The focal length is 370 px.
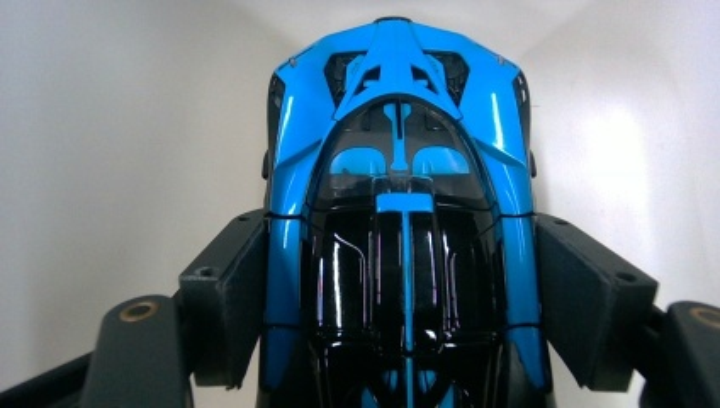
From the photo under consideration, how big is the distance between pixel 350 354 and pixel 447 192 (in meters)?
0.037

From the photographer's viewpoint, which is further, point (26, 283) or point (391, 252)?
point (26, 283)

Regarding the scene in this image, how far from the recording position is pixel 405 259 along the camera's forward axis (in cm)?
7.0

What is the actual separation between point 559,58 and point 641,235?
0.086 meters

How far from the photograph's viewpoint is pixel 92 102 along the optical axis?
0.213 meters

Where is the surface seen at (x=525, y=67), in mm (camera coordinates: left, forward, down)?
(-78, 172, -64)

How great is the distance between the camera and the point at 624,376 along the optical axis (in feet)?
0.211

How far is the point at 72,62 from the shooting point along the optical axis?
217mm

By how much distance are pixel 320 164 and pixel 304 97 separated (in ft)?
0.052

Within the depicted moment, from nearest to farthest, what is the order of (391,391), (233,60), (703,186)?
(391,391) → (703,186) → (233,60)

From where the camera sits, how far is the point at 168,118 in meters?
0.203

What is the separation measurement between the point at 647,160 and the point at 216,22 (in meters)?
0.224

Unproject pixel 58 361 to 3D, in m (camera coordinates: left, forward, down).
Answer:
(0.166, 0.203, 0.087)

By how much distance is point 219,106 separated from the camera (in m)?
0.198

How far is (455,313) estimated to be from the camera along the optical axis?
70mm

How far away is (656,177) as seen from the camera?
0.158 meters

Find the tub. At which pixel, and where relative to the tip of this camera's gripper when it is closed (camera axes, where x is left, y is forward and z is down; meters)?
[102,128], offset (0.156, 0.098, -0.050)

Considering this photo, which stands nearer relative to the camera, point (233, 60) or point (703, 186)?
point (703, 186)
